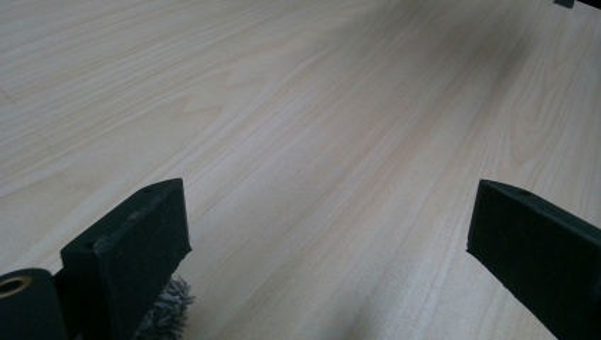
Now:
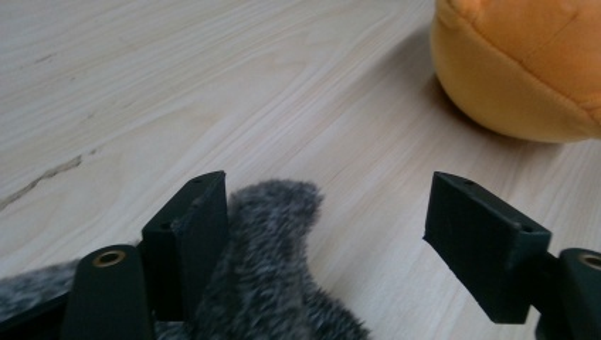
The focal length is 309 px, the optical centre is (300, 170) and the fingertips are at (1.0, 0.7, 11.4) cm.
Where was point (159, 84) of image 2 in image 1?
[34, 143]
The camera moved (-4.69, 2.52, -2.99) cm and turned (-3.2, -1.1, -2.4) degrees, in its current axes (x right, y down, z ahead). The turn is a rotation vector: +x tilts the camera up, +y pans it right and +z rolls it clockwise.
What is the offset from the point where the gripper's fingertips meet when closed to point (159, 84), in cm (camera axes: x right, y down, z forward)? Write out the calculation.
Match in image 1: (34, 143)
Lens distortion: small
With the camera's turn undone = (34, 143) rotated by (3.2, 1.1, 2.4) degrees = (44, 115)
Disparity in x = 44 − 159 = -115 px
Pixels from centre = 44 − 300 = -256 px
Depth = (focal length × move right − pixels from centre × move ahead) ÷ disparity = (309 × (-4.69) − (-256) × (-2.99)) ÷ (-115) = (-1449.21 − 765.44) ÷ (-115) = -2214.65 ÷ (-115) = 19.3 cm
Right of the camera = (x − centre x) × depth ÷ focal length = (159 − 300) × 19.3 ÷ 309 = -8.8 cm
Down from the camera = (y − centre y) × depth ÷ focal length = (84 − 170) × 19.3 ÷ 309 = -5.4 cm
From the fingertips = (right, down, depth) − fingertips = (-8.8, -5.4, 19.3) − (1.0, 0.7, 11.4) = (-9.8, -6.1, 7.9) cm
Is that point where the fingertips would close? no
